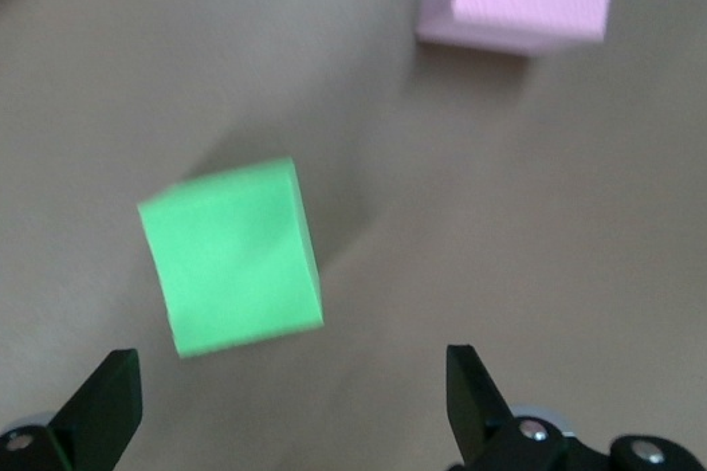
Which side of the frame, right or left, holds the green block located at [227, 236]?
left

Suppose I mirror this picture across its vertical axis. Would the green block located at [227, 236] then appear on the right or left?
right

